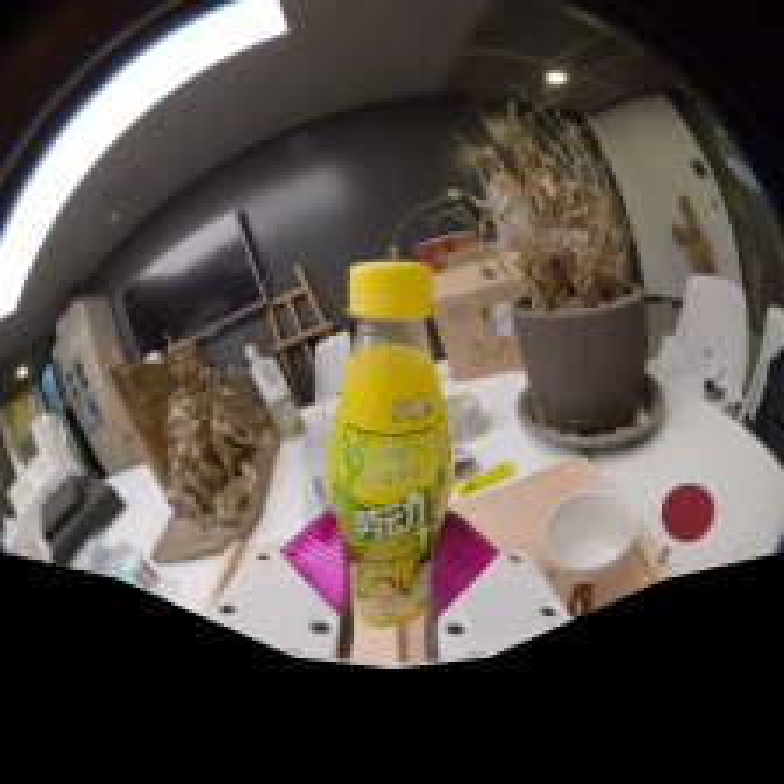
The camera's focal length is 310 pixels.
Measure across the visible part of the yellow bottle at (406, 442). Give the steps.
True span ~ 4.2 cm
Opposite edges: (330, 442), (449, 442)
Apparent span = 449 - 330 = 119 px
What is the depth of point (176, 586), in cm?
34.8
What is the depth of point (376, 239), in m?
2.193
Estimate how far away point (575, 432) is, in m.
0.395
